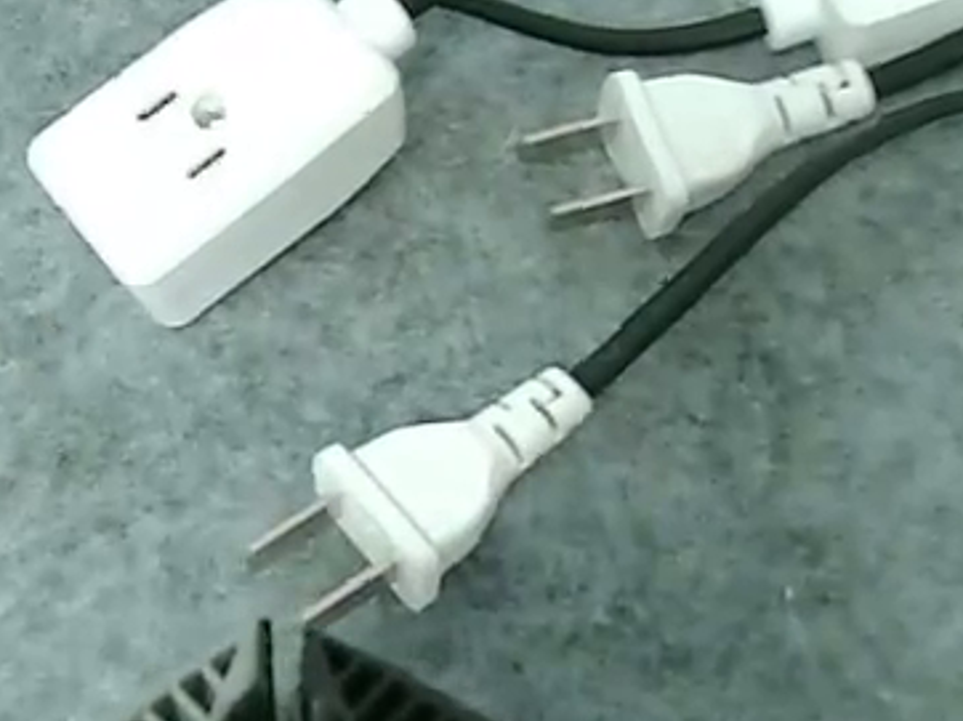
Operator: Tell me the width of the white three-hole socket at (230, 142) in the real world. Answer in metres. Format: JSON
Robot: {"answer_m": 0.029}
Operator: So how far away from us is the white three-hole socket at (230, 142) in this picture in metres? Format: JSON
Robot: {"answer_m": 0.150}
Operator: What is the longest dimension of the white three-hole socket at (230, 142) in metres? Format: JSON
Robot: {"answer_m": 0.050}
